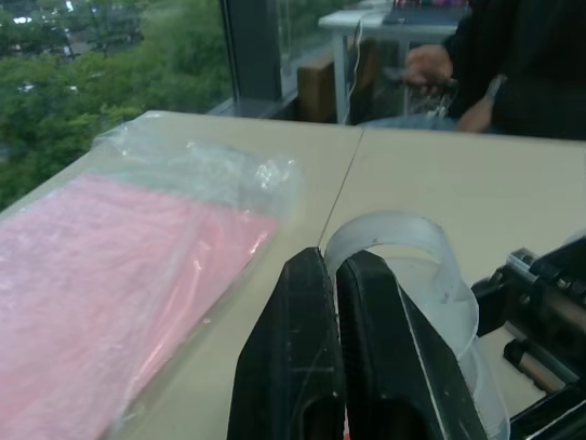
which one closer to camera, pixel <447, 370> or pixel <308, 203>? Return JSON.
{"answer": "pixel <447, 370>"}

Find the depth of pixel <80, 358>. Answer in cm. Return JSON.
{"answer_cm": 29.0}

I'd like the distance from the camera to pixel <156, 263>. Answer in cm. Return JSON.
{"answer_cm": 37.2}

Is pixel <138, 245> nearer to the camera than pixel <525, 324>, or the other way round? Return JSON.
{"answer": "pixel <525, 324>"}

